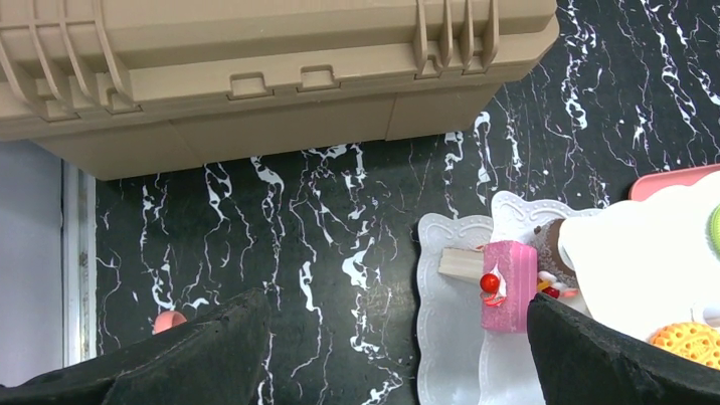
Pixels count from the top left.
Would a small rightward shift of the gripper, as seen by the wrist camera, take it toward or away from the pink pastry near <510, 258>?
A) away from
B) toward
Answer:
B)
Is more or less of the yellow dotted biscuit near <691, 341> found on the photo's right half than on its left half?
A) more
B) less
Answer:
A)
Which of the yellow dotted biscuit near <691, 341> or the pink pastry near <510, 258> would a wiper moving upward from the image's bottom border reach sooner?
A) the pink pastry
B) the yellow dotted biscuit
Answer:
B)
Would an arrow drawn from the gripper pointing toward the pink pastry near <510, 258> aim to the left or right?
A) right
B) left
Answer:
A)
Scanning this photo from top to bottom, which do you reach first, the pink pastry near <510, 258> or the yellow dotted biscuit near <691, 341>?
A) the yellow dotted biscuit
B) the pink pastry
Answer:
B)
